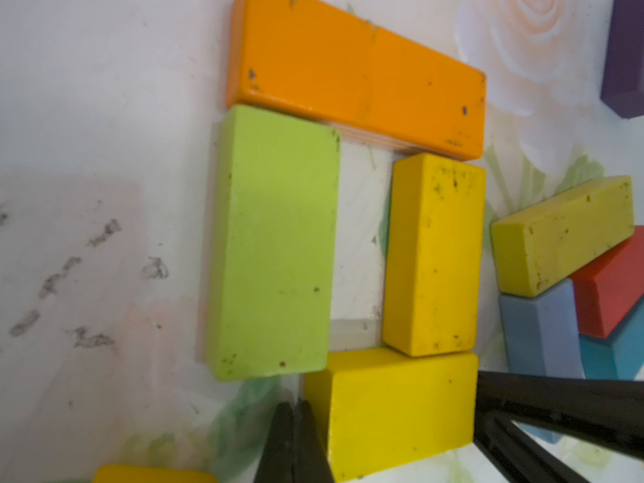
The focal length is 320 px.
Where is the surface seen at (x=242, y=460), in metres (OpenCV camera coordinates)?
(-0.023, 0.058, 0.091)

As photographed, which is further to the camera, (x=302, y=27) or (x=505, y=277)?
(x=505, y=277)

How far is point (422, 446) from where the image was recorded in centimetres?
10.5

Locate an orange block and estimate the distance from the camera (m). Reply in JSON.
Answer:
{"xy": [355, 63], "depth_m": 0.089}

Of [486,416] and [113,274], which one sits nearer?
[113,274]

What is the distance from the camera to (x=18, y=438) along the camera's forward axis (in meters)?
0.065

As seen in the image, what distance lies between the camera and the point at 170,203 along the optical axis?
7.9cm

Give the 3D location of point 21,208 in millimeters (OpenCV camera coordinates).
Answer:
(-64, -6, 64)

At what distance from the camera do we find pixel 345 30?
0.287 ft

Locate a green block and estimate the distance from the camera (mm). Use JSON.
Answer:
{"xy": [275, 238], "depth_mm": 79}

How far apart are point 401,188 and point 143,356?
89mm

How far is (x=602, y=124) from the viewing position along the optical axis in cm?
18.7

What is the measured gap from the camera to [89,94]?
70 mm

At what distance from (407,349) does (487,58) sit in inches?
4.52

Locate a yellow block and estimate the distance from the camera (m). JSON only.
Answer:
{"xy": [433, 254], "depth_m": 0.106}

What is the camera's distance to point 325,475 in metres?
0.070

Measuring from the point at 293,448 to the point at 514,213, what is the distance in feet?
0.428

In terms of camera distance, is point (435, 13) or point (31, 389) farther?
point (435, 13)

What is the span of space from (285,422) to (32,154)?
0.083 meters

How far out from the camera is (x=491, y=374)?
0.436 ft
